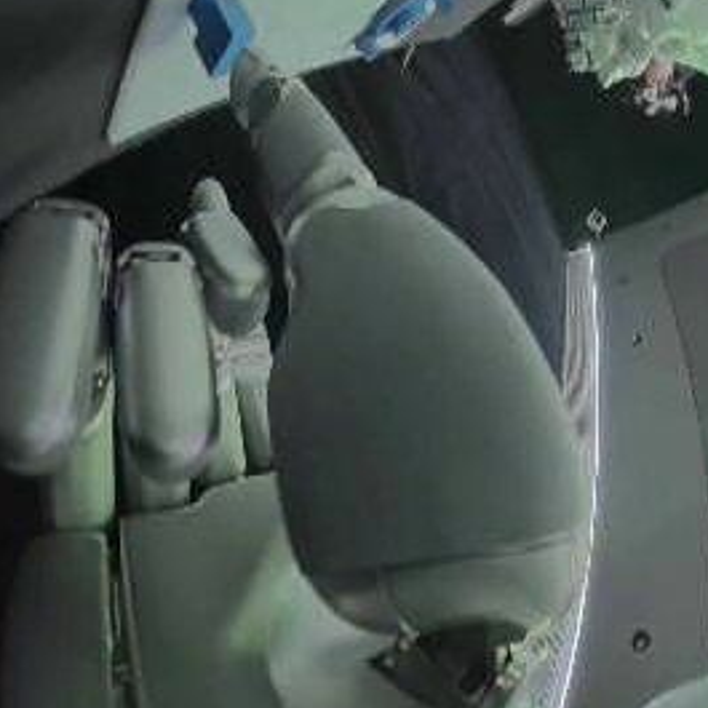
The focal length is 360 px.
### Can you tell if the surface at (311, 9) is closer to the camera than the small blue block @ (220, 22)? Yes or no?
No.

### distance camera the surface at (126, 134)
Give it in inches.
6 in.

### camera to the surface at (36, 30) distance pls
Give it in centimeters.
6 cm.

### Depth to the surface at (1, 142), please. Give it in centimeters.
8 cm.

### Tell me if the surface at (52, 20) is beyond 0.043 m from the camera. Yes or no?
Yes.

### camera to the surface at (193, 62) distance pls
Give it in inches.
5 in.

